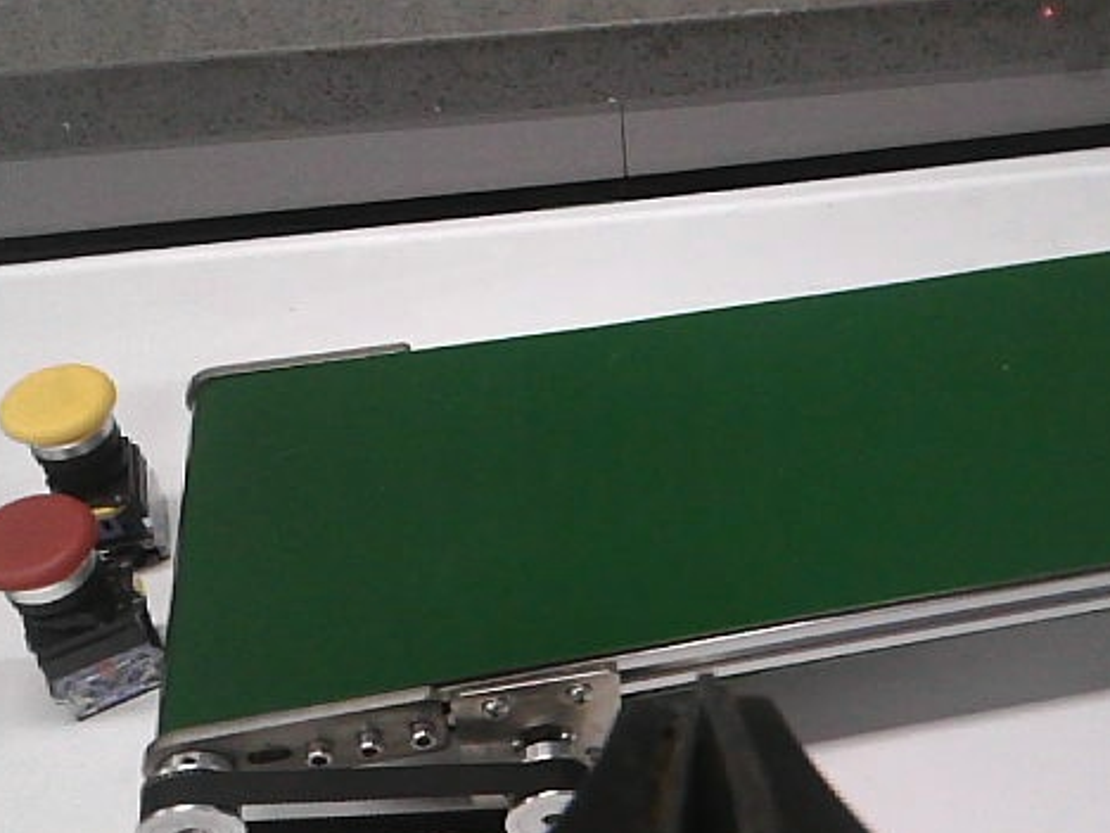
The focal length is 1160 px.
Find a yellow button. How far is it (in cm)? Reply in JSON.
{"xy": [58, 407], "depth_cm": 40.4}
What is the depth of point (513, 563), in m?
0.36
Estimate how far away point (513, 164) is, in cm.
59.9
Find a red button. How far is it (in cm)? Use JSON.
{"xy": [36, 539], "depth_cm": 36.2}
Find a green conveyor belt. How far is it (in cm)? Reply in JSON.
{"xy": [463, 513], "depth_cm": 37.8}
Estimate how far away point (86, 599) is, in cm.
37.5
